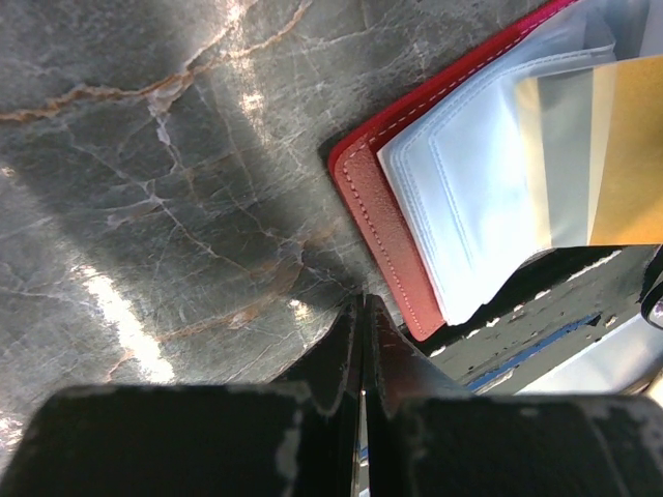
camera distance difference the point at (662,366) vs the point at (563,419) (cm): 55.2
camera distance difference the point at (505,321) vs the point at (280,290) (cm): 9.4
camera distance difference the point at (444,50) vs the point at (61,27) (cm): 3.3
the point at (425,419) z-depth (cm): 3.2
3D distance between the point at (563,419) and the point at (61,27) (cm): 8.3
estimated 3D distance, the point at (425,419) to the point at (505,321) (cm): 21.0
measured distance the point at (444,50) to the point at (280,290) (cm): 7.6
